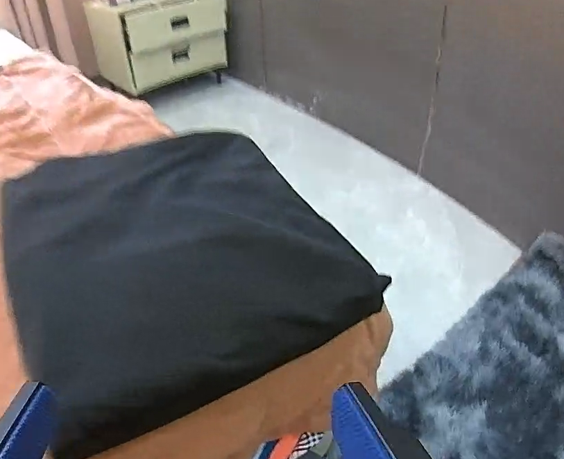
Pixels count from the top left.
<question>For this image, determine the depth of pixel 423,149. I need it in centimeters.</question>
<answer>142.0 cm</answer>
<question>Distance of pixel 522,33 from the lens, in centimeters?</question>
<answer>94.7 cm</answer>
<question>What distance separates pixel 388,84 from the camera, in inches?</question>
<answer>54.0 in</answer>
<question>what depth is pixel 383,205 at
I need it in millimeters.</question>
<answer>1366 mm</answer>
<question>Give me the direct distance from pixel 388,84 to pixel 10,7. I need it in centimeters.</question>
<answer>149.7 cm</answer>
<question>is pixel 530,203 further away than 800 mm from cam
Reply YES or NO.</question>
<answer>YES</answer>
